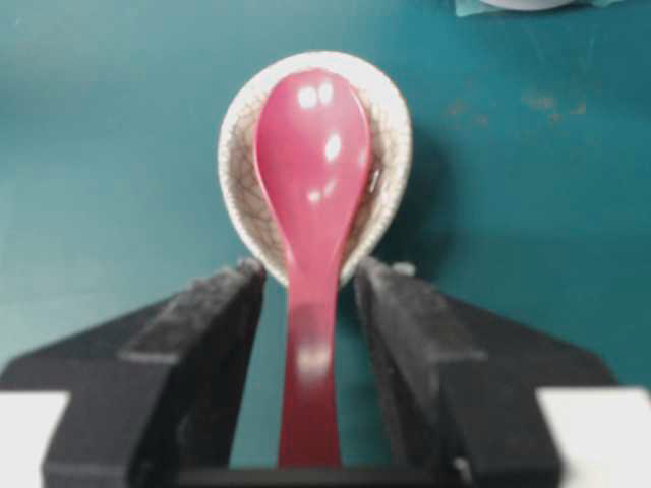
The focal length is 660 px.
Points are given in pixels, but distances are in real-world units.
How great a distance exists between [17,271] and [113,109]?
7.6 cm

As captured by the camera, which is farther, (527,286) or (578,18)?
(578,18)

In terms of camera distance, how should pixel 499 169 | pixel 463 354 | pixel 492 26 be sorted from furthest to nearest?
pixel 492 26 > pixel 499 169 > pixel 463 354

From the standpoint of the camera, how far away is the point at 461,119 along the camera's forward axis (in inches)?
9.58

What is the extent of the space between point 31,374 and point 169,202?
0.512 ft

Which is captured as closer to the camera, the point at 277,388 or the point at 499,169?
the point at 277,388

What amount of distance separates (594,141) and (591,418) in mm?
172

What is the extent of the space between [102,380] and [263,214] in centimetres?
13.2

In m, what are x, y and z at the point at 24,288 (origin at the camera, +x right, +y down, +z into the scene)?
(-0.104, 0.012, 0.231)

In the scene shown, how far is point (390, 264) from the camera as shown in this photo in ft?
0.72

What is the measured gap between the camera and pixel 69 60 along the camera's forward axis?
0.927 ft

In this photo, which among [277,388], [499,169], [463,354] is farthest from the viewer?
[499,169]

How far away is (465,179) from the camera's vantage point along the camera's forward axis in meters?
0.23

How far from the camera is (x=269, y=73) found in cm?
22.8

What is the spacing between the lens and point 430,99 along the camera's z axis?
249mm

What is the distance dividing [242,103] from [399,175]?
0.06 m

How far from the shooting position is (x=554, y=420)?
0.08 m

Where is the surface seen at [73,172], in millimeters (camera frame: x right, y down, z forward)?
(-95, -31, 254)

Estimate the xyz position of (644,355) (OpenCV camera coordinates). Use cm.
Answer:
(9.6, 3.0, 19.5)

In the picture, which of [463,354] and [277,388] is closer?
[463,354]

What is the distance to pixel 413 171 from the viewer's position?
0.23 meters

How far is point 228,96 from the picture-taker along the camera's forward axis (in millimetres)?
263

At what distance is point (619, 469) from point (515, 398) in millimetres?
15
